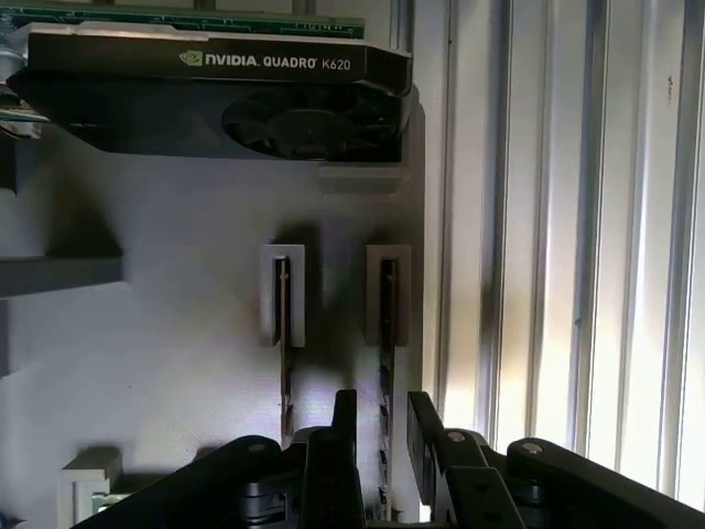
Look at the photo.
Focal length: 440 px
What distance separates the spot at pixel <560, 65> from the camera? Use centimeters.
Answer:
About 17.2 centimeters.
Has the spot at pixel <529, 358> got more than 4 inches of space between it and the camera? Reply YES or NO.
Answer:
YES.
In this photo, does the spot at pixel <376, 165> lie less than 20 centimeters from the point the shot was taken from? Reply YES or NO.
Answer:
YES.
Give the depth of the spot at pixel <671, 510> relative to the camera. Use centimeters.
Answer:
About 7.8 centimeters.
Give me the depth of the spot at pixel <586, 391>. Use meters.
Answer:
About 0.181 meters.
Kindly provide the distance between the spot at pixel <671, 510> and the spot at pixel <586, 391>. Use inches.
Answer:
About 4.4 inches.
